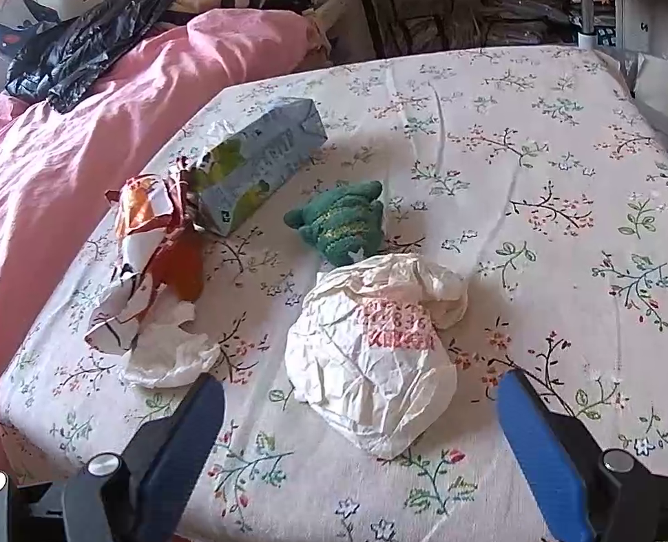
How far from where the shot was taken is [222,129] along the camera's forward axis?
45.0 cm

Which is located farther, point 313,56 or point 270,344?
point 313,56

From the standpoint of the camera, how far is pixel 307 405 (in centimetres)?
19.1

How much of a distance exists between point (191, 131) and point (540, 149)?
1.269 feet

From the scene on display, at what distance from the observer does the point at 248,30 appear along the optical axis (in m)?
0.67

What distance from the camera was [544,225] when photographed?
0.23m

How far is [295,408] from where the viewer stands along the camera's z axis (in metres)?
0.19

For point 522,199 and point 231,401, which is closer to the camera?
point 231,401

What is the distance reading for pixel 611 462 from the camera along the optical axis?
64mm

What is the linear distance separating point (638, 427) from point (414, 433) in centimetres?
9.4

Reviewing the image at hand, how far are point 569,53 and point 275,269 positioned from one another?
392mm

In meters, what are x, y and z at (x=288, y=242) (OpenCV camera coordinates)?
(-0.031, -0.019, 0.282)

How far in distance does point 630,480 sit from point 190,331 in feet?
0.79

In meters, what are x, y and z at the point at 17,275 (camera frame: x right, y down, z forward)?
(-0.302, 0.004, 0.321)

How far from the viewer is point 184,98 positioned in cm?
52.9

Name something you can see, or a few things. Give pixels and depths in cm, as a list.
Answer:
- crumpled orange-and-white snack bag (154, 235): 24.5 cm
- floral table (602, 194): 22.7 cm
- small white tissue (168, 352): 23.0 cm
- green knitted toy (340, 221): 24.0 cm
- blue-green carton (257, 166): 30.9 cm
- crumpled white paper wrapper (374, 352): 17.0 cm

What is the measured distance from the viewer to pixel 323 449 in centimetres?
17.3

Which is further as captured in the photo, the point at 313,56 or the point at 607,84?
the point at 313,56
